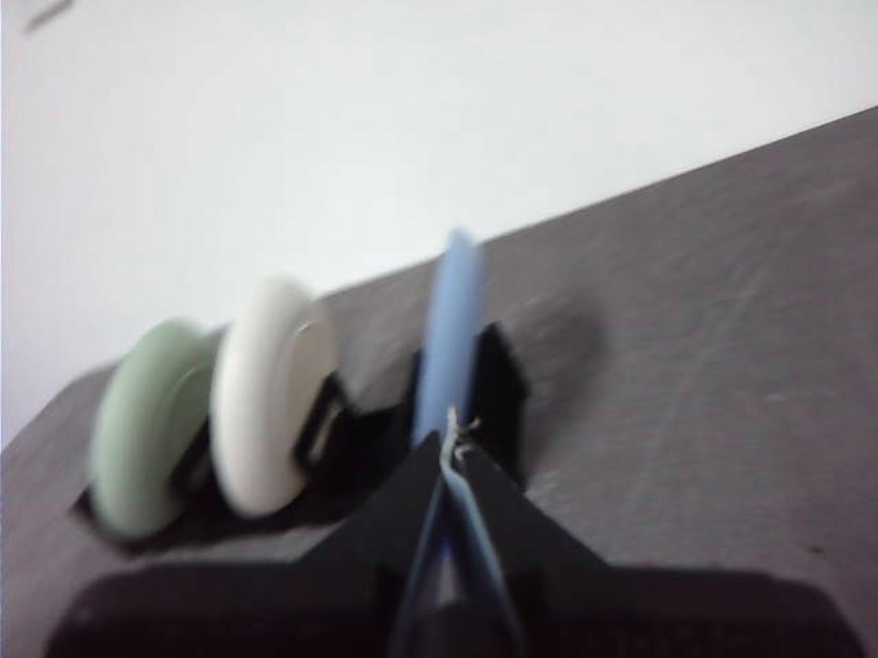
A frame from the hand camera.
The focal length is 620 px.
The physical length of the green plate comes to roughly 7 inches.
